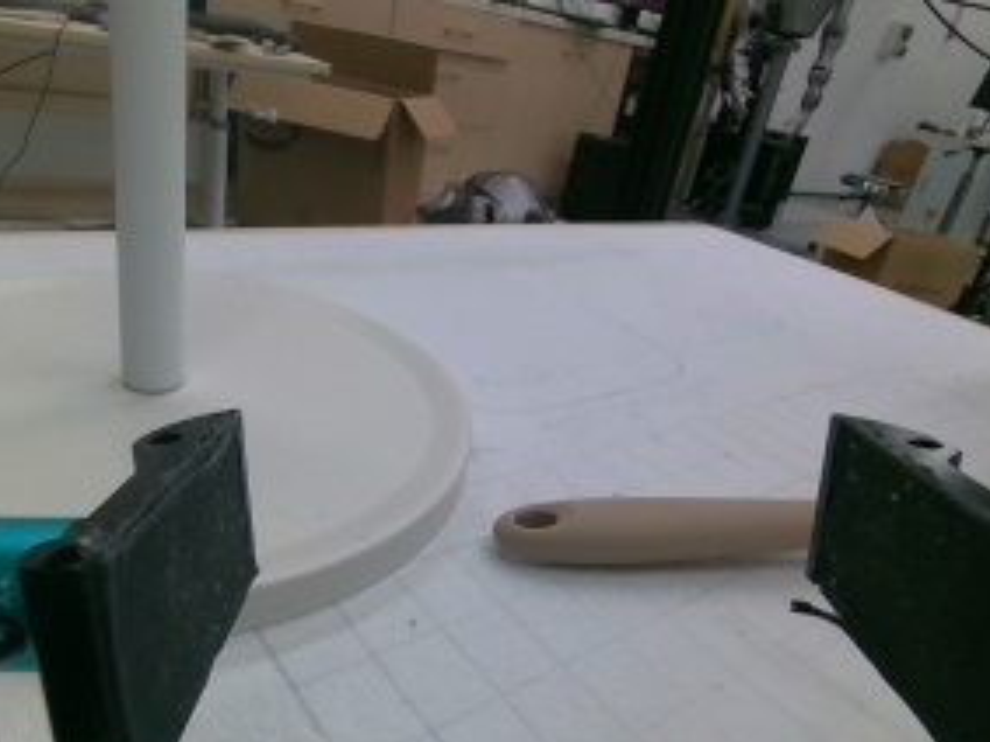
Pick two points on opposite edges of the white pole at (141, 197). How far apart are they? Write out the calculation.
True span ≈ 1.8 cm
Edge pixels: (117, 197), (183, 197)
Span in the image = 183 − 117 = 66 px
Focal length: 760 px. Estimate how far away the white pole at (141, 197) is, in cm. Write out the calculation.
Depth = focal length × true span ÷ span in the image = 760 × 1.8 ÷ 66 = 20.7 cm
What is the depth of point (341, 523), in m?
0.200
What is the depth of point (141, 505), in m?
0.075
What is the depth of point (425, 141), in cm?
224.2
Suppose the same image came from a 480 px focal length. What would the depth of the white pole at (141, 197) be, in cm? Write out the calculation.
Depth = focal length × true span ÷ span in the image = 480 × 1.8 ÷ 66 = 13.1 cm
